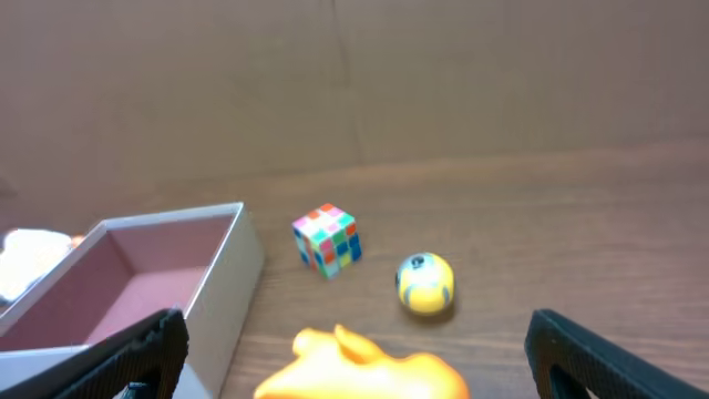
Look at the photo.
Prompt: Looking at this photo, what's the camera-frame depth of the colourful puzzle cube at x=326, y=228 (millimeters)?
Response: About 420 mm from the camera.

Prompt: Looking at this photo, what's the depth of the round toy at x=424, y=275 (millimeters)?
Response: About 333 mm from the camera.

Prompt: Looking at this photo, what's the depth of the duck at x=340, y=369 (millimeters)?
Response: About 260 mm from the camera.

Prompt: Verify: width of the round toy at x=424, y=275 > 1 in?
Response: Yes

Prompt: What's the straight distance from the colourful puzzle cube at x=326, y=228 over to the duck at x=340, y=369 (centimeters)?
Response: About 18.4 cm.

